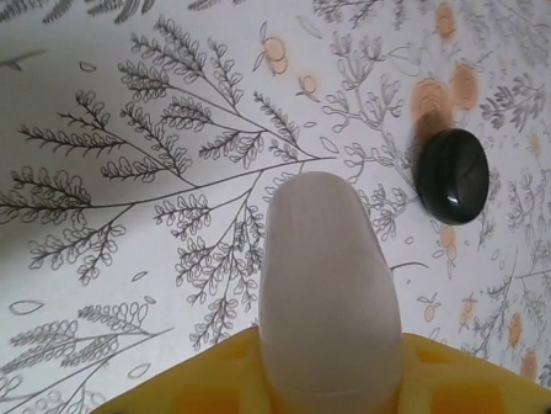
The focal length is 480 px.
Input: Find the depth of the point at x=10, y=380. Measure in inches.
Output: 4.9
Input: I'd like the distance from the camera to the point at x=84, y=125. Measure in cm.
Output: 13.5
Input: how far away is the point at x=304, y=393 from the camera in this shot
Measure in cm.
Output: 6.4
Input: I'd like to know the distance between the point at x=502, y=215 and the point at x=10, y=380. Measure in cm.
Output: 27.2
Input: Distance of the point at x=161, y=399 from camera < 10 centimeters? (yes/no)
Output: Yes
